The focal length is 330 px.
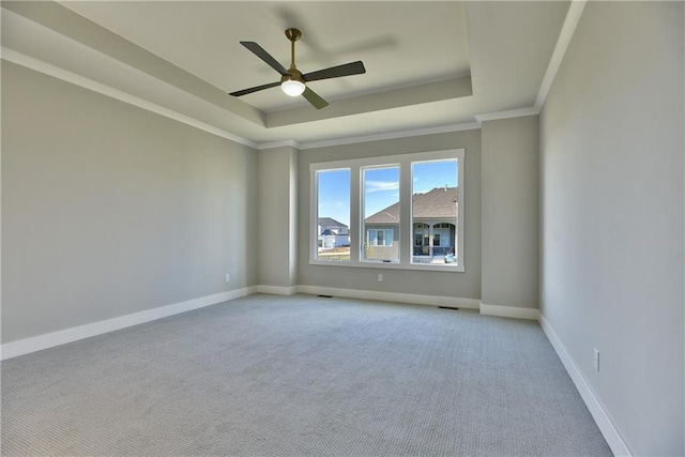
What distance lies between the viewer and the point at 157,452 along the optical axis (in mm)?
1704

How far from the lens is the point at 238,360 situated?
2910 mm

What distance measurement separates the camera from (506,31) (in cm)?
265

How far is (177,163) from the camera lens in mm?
4570

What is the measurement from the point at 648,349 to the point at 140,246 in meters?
4.67

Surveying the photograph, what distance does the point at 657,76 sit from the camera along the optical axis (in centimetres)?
132

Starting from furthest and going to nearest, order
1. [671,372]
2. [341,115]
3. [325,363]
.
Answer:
[341,115] > [325,363] > [671,372]

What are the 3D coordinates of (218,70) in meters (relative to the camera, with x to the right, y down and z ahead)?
(-1.41, -1.81, 3.76)

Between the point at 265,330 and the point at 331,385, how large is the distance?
1.56m

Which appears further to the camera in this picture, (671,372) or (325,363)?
(325,363)

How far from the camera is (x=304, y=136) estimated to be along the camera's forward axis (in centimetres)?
557

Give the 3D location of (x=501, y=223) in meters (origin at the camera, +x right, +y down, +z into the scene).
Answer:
(2.15, -0.07, 4.44)

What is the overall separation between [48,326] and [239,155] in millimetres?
3513

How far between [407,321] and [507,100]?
2.99 m

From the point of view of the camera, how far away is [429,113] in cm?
446

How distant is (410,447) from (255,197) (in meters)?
5.08

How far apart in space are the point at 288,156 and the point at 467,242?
335cm

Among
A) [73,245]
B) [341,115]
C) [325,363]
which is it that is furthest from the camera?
[341,115]

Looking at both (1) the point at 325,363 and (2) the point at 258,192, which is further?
(2) the point at 258,192

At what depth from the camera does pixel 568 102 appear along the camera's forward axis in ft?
8.83

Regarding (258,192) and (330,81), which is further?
(258,192)

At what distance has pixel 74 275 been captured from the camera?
3.42 m

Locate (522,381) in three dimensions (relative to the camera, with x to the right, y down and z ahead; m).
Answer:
(1.37, 1.16, 2.50)
